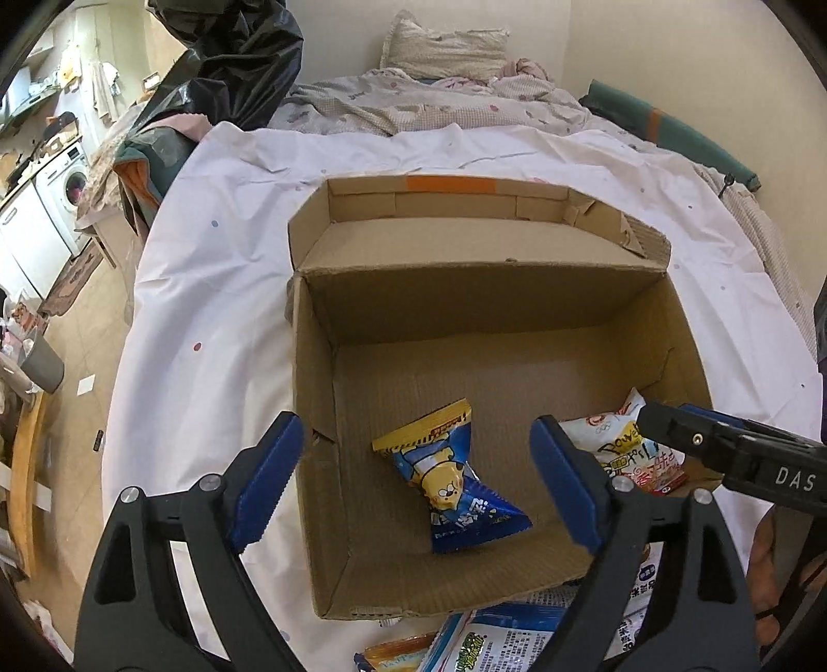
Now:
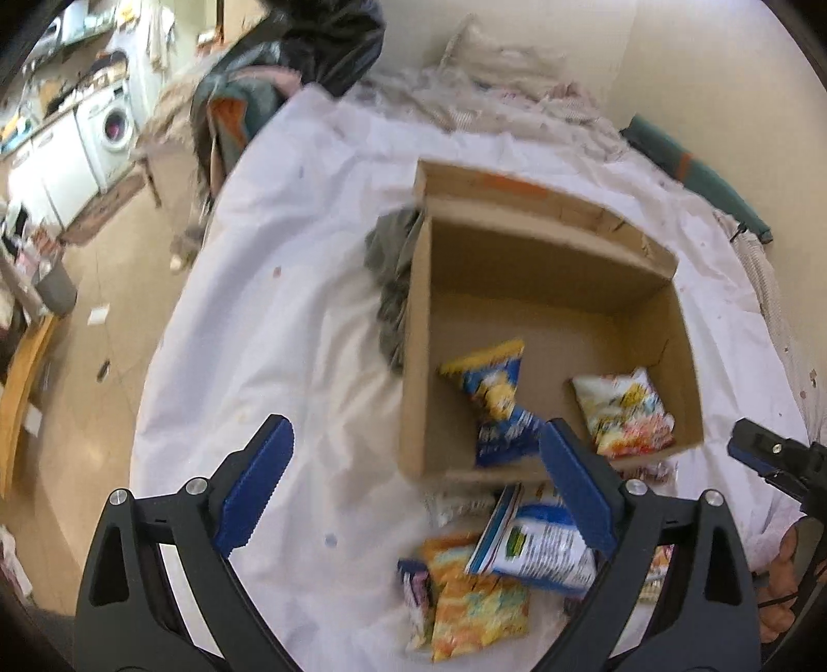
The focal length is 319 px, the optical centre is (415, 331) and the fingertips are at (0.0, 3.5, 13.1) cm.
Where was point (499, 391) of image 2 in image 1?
[440, 475]
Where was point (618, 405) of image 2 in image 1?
[610, 450]
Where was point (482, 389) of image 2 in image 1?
[417, 475]
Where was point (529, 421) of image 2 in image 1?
[483, 508]
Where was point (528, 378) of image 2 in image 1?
[493, 437]
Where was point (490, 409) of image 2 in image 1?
[430, 499]
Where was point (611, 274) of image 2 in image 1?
[582, 284]
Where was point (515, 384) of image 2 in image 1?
[464, 458]
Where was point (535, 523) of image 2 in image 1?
[494, 629]
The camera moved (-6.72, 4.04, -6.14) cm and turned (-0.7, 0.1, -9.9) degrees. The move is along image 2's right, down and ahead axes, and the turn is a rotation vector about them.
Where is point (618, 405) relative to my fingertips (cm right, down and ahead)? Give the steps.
In image 1: (610, 450)
Lens distortion: too large to triangulate
Depth ~ 26.0 cm
Right of the camera ~ 19.9 cm
Down from the camera ~ 7.2 cm
Offset = (right, down, depth) - fingertips = (19.9, 7.2, 26.0) - (0.0, 3.5, 13.1) = (19.9, 3.7, 12.9) cm
Would the fingertips close on that exact spot? no
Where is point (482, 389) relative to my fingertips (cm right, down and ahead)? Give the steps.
In image 1: (417, 475)
Lens distortion: small
With the camera's turn undone = (417, 475) rotated by (0.7, -0.1, 9.9) degrees = (392, 469)
Parallax in x = 392 - 482 = -90 px
Pixels from centre = 392 - 415 = -23 px
Depth = (focal length * move right - pixels from centre * move ahead) / parallax = (319 * (-6.72) - (-23) * (-6.14)) / (-90) = (-2143.68 - 141.22) / (-90) = -2284.9 / (-90) = 25.4 cm
Right of the camera ~ 5.5 cm
Down from the camera ~ 4.7 cm
Offset = (right, down, depth) - fingertips = (5.5, 4.7, 25.4) - (0.0, 3.5, 13.1) = (5.5, 1.2, 12.3) cm
Would the fingertips close on that exact spot? no
